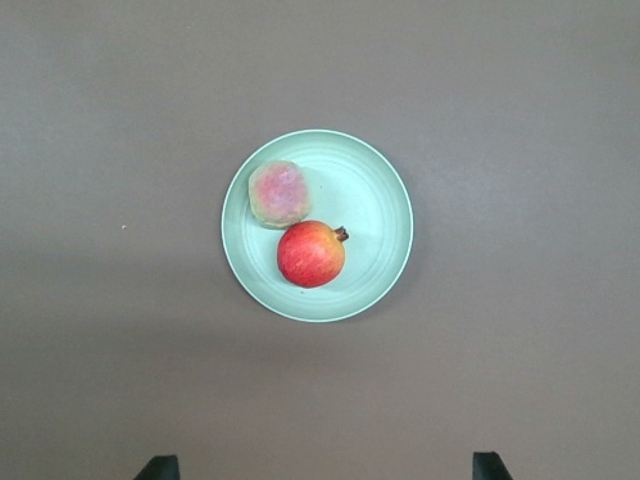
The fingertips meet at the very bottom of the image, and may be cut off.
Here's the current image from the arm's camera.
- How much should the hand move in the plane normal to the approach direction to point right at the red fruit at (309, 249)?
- Left by 4.1 cm, up by 5.1 cm
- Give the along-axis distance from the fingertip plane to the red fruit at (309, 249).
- ~39.7 cm
